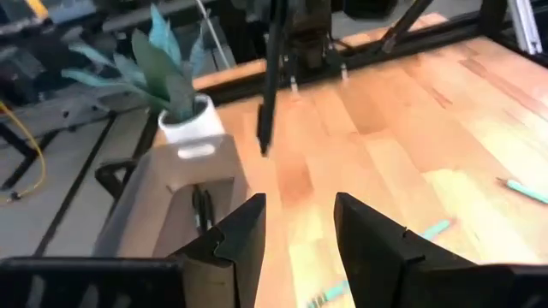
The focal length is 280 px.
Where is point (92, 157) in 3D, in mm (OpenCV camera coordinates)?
(-1421, 9, 2127)

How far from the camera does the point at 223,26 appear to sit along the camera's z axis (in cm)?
85.1

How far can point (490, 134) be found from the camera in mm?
381

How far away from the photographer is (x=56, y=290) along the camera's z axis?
3.6cm

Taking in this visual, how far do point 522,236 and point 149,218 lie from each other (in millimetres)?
435

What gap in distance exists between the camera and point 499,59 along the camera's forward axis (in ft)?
1.643

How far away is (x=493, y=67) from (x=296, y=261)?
49.2cm

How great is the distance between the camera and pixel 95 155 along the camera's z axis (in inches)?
84.46

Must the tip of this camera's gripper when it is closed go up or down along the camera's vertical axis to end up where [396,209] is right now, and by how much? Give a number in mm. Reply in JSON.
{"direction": "down", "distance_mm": 45}

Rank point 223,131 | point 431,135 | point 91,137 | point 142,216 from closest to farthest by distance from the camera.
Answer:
point 142,216
point 431,135
point 223,131
point 91,137

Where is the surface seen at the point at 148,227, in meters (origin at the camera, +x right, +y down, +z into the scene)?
(-0.172, 0.095, 0.371)

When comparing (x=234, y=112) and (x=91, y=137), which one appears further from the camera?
(x=91, y=137)

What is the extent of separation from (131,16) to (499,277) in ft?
3.409

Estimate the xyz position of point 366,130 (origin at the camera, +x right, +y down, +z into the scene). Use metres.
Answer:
(0.145, -0.042, 0.446)

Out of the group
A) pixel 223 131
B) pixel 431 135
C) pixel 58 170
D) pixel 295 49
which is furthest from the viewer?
pixel 58 170

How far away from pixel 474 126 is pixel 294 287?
34.3cm

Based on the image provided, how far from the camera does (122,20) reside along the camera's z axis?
839 millimetres

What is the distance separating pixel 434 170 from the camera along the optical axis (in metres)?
0.360

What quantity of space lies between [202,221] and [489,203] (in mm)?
350

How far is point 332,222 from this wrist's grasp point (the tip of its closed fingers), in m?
0.247

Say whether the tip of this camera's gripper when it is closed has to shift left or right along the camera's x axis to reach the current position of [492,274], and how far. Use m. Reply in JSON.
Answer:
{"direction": "right", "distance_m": 0.020}

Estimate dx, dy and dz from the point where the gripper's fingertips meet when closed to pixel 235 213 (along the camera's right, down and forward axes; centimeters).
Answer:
(-2.2, -0.2, -2.7)

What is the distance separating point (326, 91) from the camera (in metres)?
0.554

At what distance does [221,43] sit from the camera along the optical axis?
87.9 centimetres

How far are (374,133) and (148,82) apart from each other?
34.0 centimetres

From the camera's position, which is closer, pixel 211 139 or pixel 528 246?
pixel 528 246

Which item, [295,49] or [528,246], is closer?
[528,246]
